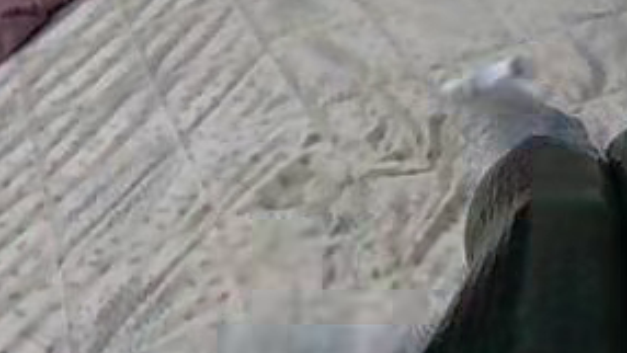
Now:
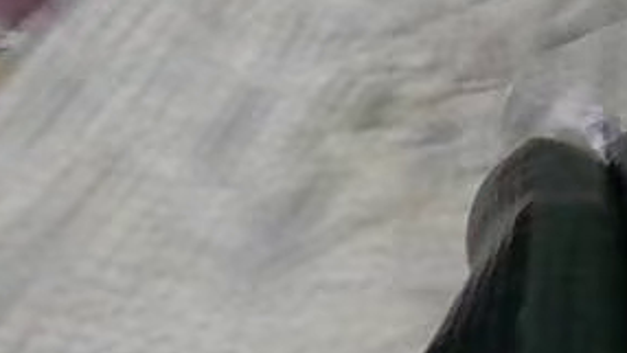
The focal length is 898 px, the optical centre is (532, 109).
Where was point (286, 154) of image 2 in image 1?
[170, 234]
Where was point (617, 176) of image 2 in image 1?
on the gripper
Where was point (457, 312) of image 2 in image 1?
on the gripper
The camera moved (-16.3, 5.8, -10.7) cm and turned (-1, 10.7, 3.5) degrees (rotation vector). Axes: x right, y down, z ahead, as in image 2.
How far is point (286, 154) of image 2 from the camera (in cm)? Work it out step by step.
In image 1: (170, 234)
Lens distortion: small
Without the rotation = (170, 234) rotated by (1, -10.7, -3.5) degrees = (-33, 259)
Disparity in x = -33 - 286 = -319 px
Pixels from centre = -33 - 532 = -565 px
Depth = (focal length · move right - pixels from centre · move ahead) / disparity = (898 · (-16.3) - (-565) · (-10.7)) / (-319) = (-14637.4 - 6045.5) / (-319) = -20682.9 / (-319) = 64.8 cm
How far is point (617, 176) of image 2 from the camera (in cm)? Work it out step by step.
In image 1: it moves with the camera, so can't triangulate
Depth by eye ≈ 8.8 cm
